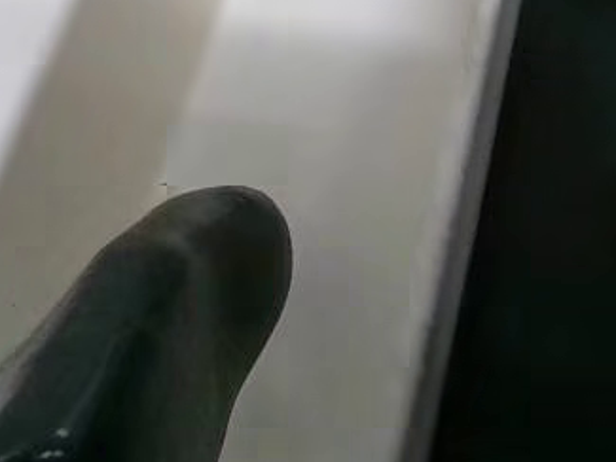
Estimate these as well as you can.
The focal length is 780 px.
| distance camera to the surface at x=245, y=294 (m) | 0.09 |
| the surface at x=556, y=167 camera depth (m) | 0.11 |
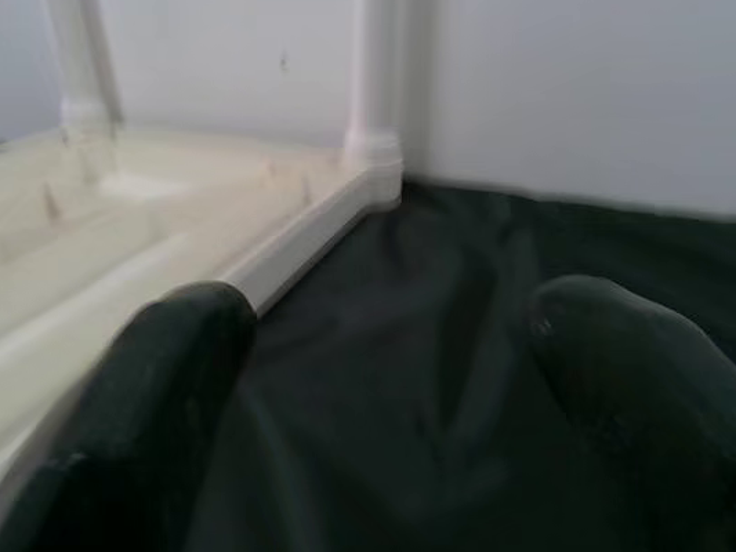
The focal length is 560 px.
| distance camera to the surface at x=316, y=460 (m) | 0.25 |
| the surface at x=191, y=468 camera depth (m) | 0.07 |
